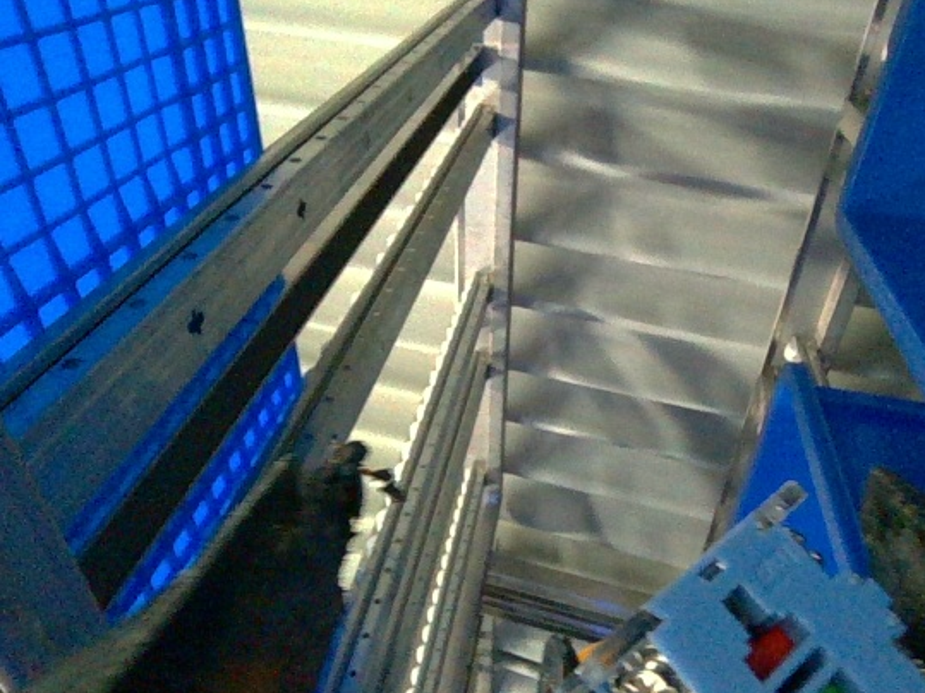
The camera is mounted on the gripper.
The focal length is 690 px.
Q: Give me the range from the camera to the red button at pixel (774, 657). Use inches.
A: roughly 3.1 in
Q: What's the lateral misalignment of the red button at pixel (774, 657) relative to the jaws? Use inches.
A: right: 0.7 in
